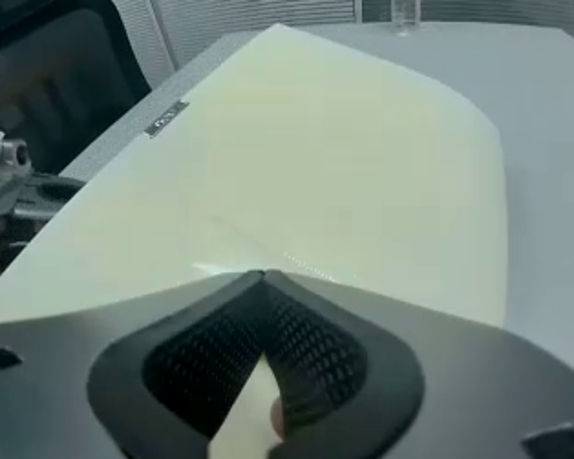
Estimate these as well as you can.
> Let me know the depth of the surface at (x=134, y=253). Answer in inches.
about 5.1 inches
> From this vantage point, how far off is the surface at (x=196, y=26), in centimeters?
about 109.8 centimeters
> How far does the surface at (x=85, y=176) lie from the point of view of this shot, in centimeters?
about 35.5 centimeters
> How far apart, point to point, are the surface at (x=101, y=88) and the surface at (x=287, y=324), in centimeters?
about 66.5 centimeters
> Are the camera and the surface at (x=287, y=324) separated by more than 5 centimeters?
yes
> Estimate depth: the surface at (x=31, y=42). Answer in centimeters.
about 32.9 centimeters
